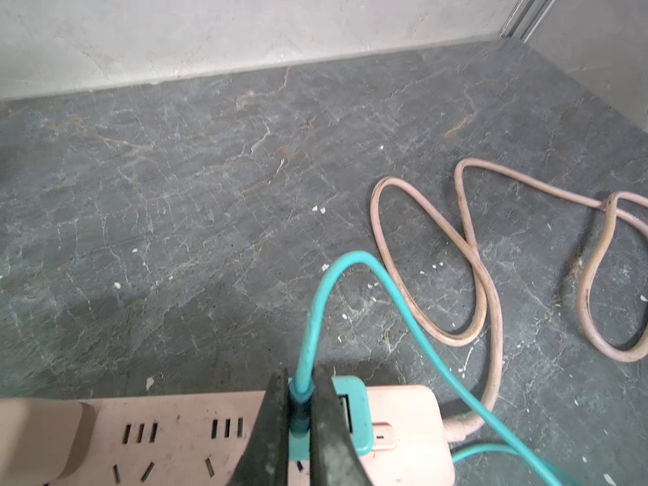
**Question:** checking depth order, the surface at (176, 93) or the surface at (305, 418) nearer the camera?
**Answer:** The surface at (305, 418)

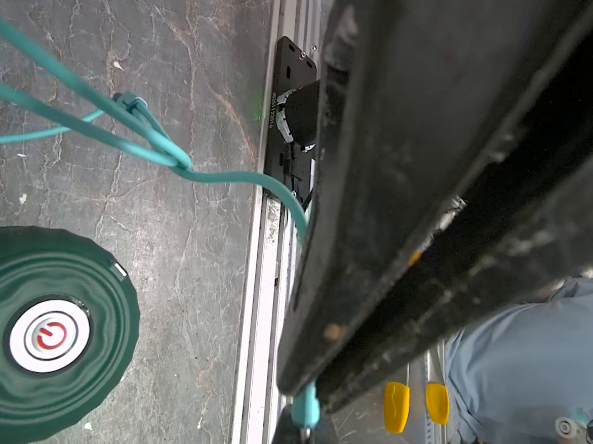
**Question:** checking depth order, the surface at (63, 305) or the surface at (190, 53) nearer the camera?
**Answer:** The surface at (63, 305)

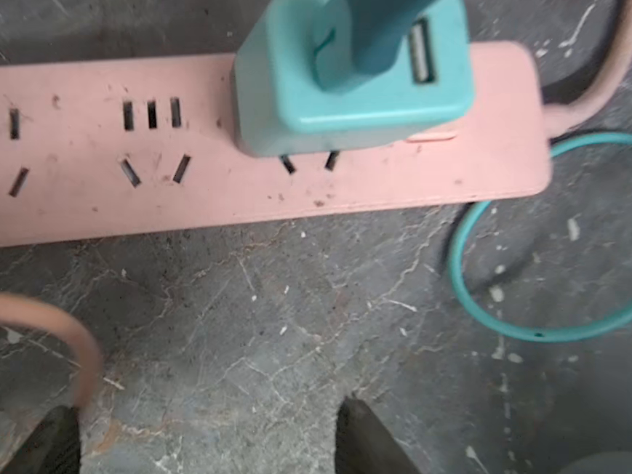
**Question:** checking depth order, the surface at (348, 198) or the surface at (356, 70) nearer the camera?
**Answer:** The surface at (356, 70)

